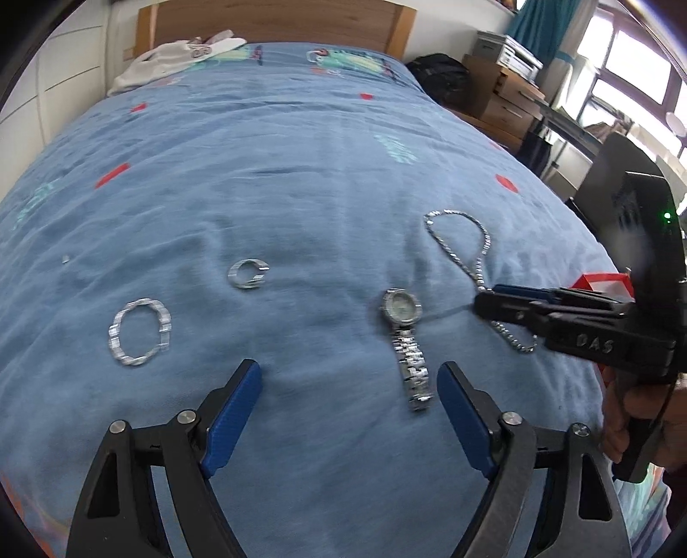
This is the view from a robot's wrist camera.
* **distance from pixel <160, 334> to pixel <357, 262> (inches):** 5.0
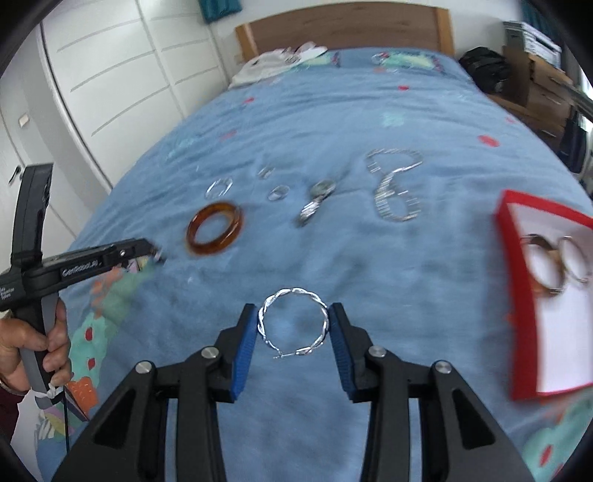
* **distance from pixel <119, 363> to pixel <181, 259> (inches):** 5.9
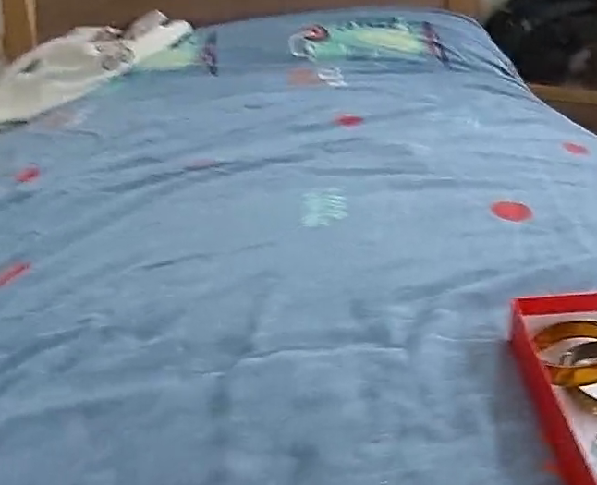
* **distance from pixel <308, 175> to pixel <111, 396> (inches):** 15.6
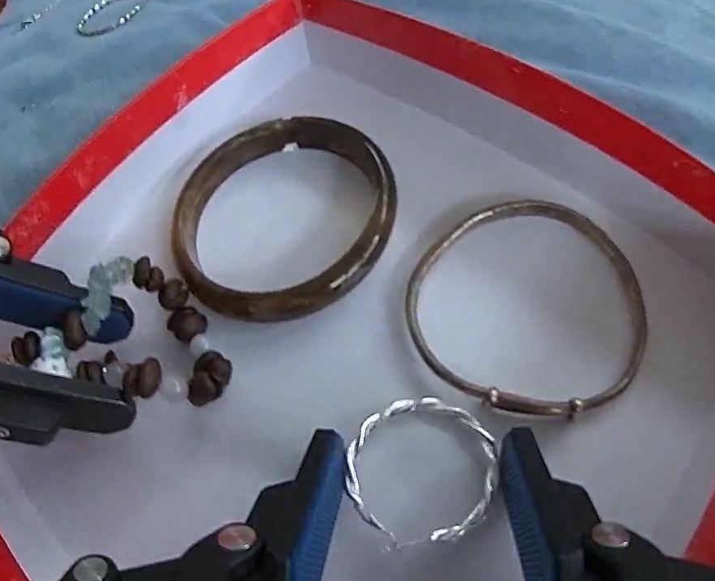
* **distance from pixel <618, 516> to pixel <584, 405> (inches):** 1.3
